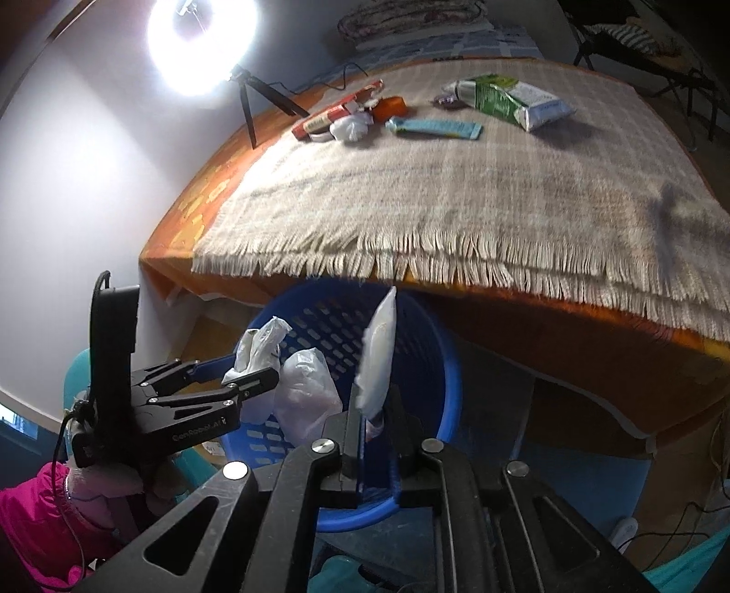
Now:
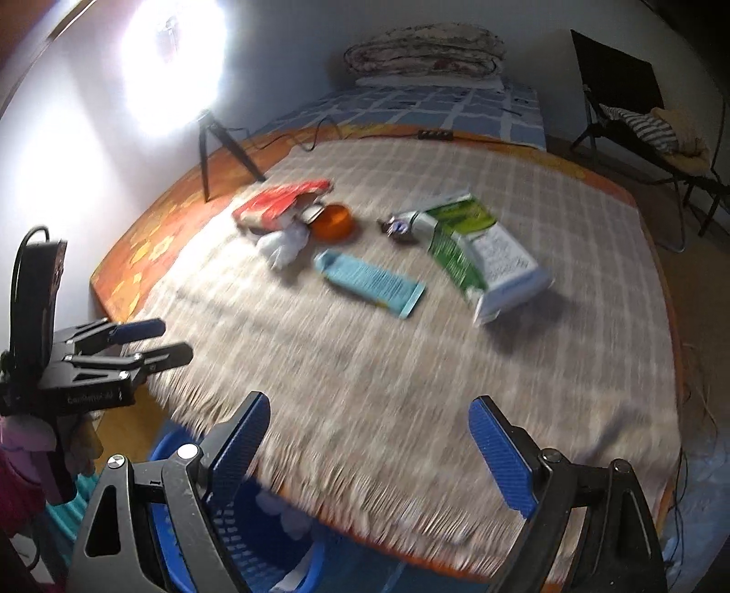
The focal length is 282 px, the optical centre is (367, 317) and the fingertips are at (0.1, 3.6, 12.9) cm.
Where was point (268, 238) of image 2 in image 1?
[340, 121]
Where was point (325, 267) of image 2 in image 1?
[397, 125]
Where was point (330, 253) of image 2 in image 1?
[397, 119]
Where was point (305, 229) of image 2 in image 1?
[369, 114]
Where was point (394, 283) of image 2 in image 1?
[457, 124]
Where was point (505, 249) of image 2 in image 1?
[531, 93]
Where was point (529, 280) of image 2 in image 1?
[556, 105]
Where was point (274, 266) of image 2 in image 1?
[350, 139]
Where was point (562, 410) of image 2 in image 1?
[622, 179]
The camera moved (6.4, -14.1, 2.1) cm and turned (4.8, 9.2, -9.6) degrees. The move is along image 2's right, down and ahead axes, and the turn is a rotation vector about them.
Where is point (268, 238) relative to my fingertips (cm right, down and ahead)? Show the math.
In image 1: (340, 121)
Lens distortion: too large to triangulate
Estimated depth: about 27.8 cm
Right of the camera: about -10.5 cm
Down from the camera: about -8.3 cm
From the fingertips = (right, down, depth) - fingertips = (-10.5, -8.3, 27.8) - (0.1, 3.6, 12.9) = (-10.6, -11.9, 14.9) cm
Between the fingers? no
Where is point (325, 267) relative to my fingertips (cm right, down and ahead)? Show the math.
In image 1: (397, 125)
Lens distortion: too large to triangulate
Estimated depth: about 26.2 cm
Right of the camera = (x - centre x) * depth / focal length = (325 - 367) * 26.2 / 282 = -3.9 cm
Down from the camera = (y - centre y) * depth / focal length = (267 - 317) * 26.2 / 282 = -4.6 cm
From the fingertips = (right, down, depth) - fingertips = (-3.9, -4.6, 26.2) - (0.1, 3.6, 12.9) = (-4.0, -8.2, 13.3) cm
Between the fingers? no
